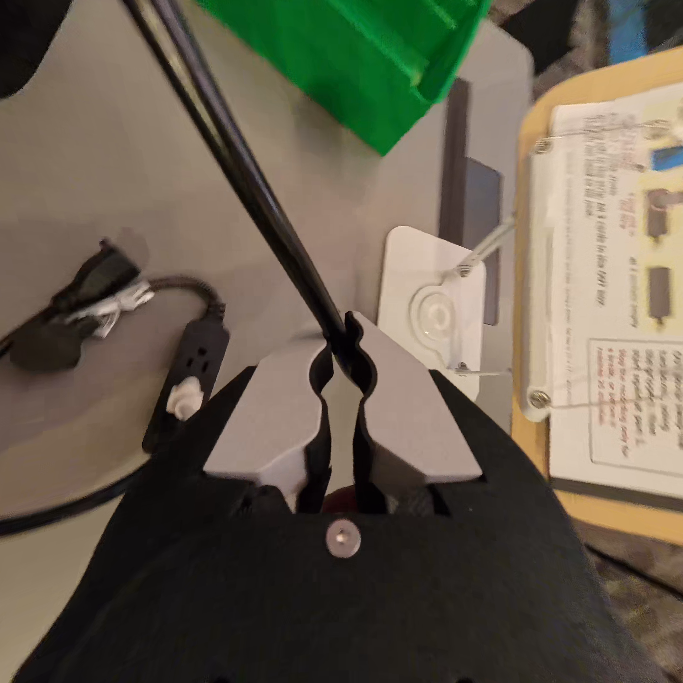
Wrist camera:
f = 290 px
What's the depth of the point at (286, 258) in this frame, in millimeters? 91 millimeters
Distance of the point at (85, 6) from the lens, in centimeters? 26.9 centimeters
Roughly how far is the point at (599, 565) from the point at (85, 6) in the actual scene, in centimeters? 336.3 centimeters
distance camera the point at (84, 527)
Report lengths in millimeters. 233 millimeters
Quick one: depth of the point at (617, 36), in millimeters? 2816 millimeters
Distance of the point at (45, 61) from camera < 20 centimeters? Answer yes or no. no
